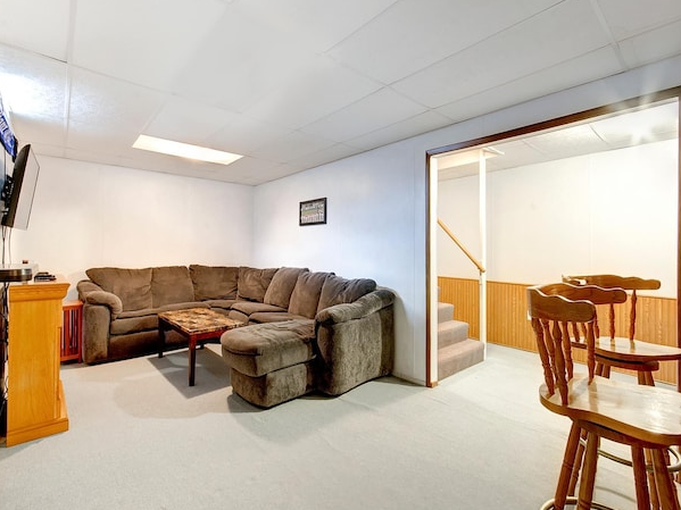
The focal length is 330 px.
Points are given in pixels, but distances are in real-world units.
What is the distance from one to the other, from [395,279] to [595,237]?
2.43 m

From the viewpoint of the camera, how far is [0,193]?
2383 millimetres

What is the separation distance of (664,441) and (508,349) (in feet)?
11.7

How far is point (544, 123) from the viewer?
97.5 inches

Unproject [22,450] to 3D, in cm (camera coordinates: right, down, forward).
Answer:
(-199, 122, 203)

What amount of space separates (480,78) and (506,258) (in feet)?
10.1

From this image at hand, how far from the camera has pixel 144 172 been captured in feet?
15.7

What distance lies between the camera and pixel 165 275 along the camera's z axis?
471 centimetres

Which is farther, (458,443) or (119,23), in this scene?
(458,443)

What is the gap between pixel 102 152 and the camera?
154 inches

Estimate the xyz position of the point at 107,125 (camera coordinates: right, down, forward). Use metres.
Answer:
(-2.14, -1.19, 3.01)

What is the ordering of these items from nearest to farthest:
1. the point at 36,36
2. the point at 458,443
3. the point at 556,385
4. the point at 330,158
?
1. the point at 556,385
2. the point at 36,36
3. the point at 458,443
4. the point at 330,158

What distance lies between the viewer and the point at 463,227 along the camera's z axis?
16.9 feet

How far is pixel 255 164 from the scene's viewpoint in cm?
446

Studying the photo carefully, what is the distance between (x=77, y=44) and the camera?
182cm

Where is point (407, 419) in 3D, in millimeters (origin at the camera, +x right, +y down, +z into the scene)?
(511, 1259, 2554)

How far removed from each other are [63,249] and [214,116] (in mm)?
2959

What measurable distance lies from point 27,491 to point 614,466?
330 cm

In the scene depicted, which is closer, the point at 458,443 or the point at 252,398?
the point at 458,443

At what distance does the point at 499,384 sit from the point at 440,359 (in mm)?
578

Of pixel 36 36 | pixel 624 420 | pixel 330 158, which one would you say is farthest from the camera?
pixel 330 158

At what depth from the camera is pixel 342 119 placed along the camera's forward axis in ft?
9.53

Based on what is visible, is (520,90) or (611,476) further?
(520,90)
